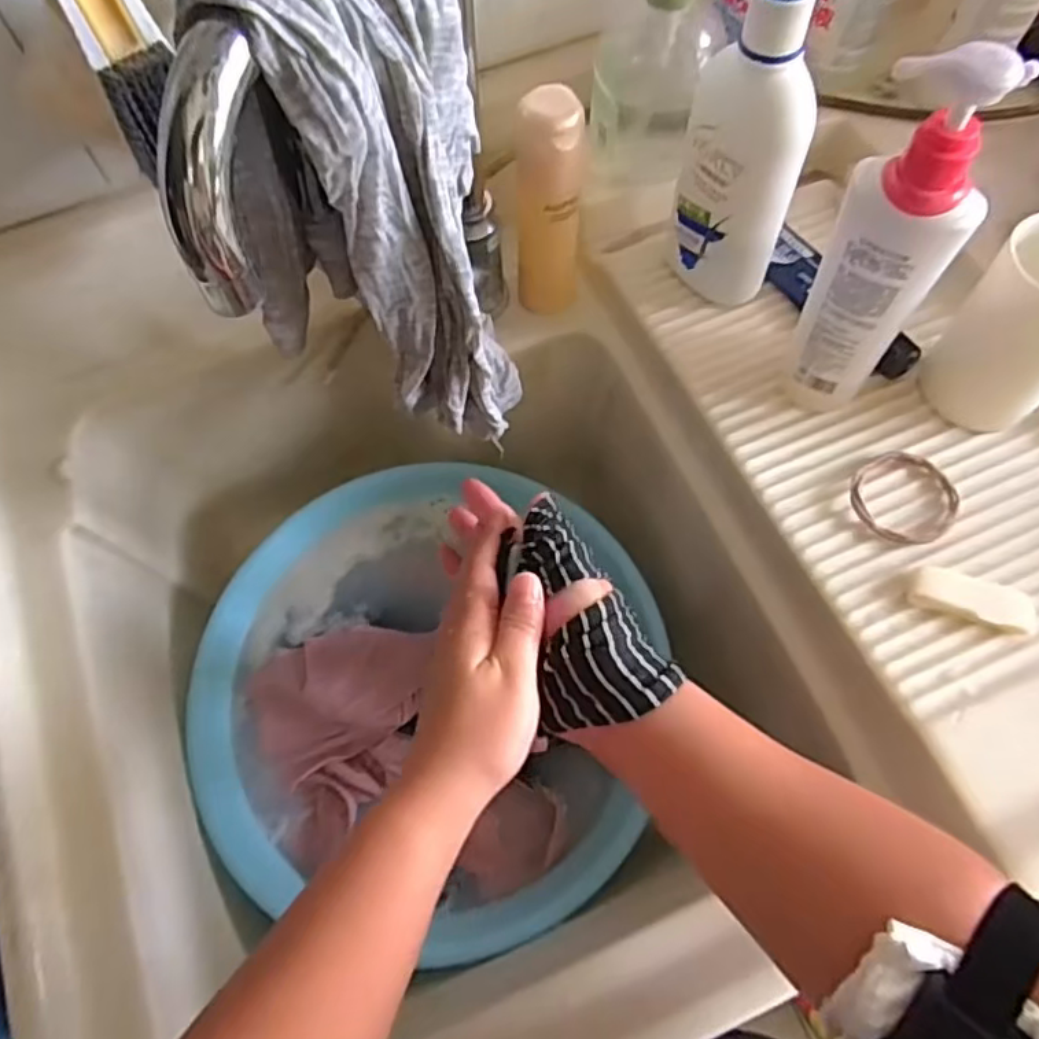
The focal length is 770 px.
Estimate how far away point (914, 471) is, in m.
0.446
